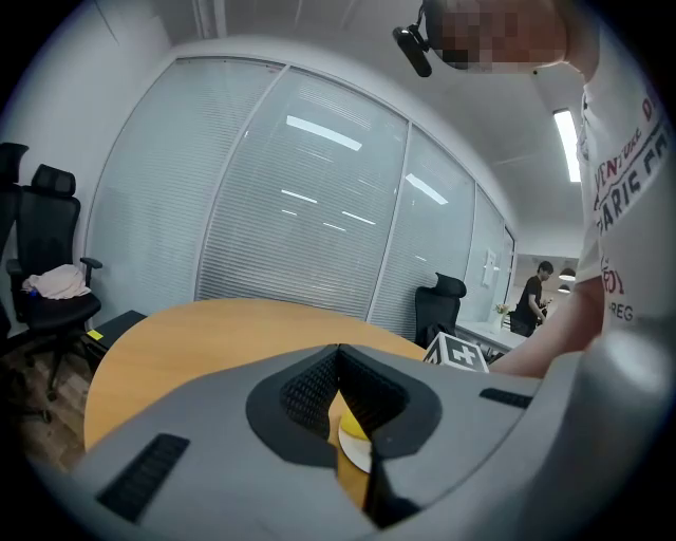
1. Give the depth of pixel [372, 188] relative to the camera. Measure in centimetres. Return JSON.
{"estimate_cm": 98}
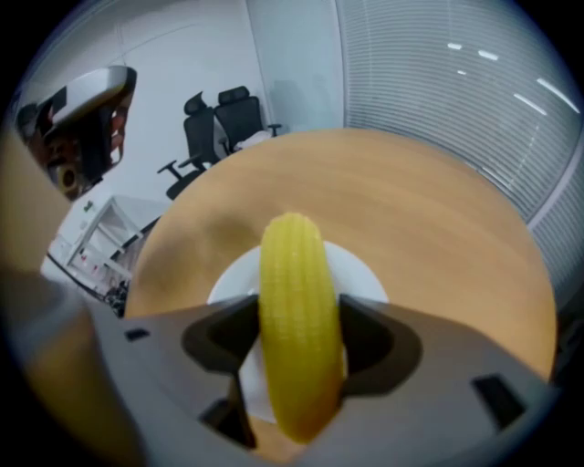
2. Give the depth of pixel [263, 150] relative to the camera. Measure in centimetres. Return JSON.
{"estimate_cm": 39}
